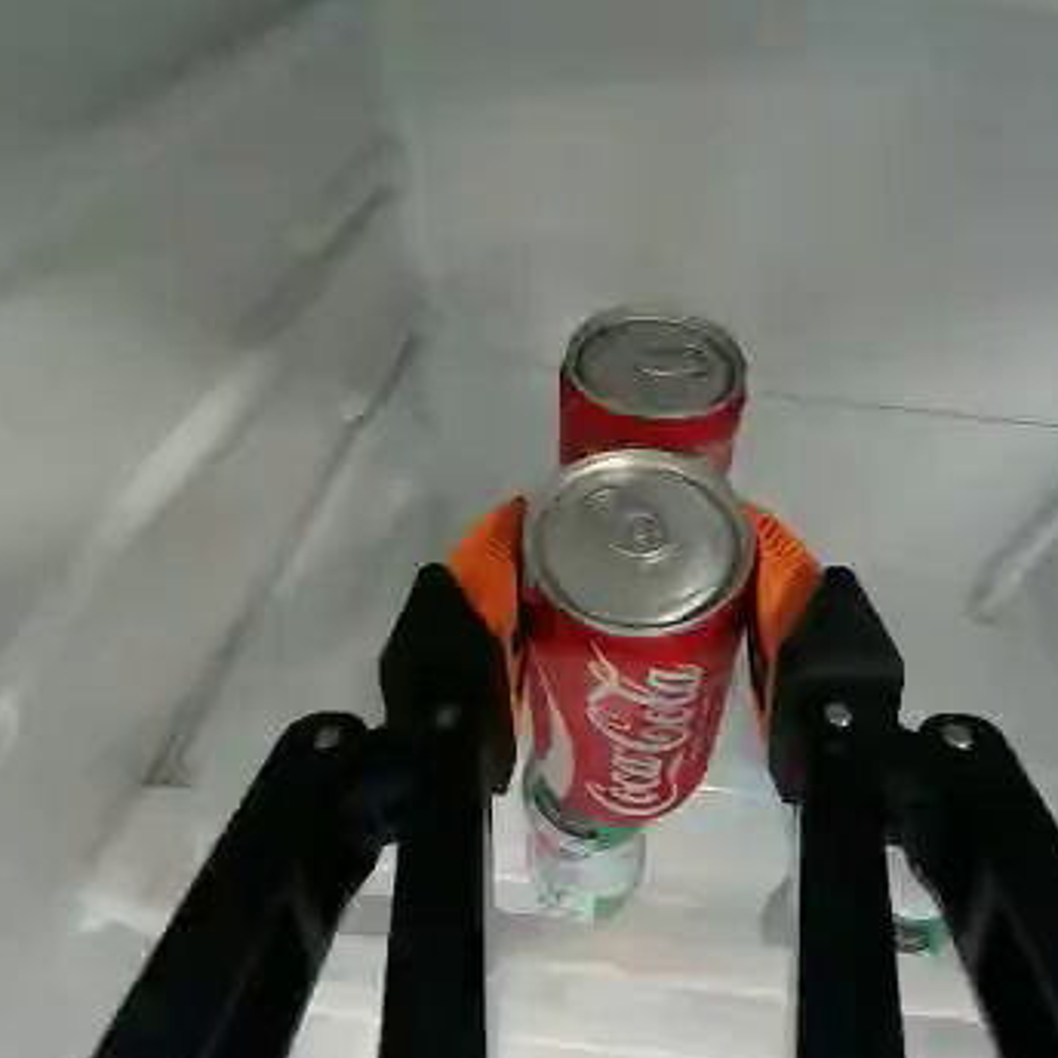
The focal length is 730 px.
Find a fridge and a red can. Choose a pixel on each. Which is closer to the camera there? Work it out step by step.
Fridge: pixel (167, 69), depth ≈ 18.4 cm
Red can: pixel (653, 376), depth ≈ 21.7 cm
Depths: 18.4 < 21.7
Closer: fridge
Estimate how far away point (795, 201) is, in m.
0.334
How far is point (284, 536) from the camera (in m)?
0.275
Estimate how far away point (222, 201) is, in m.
0.215
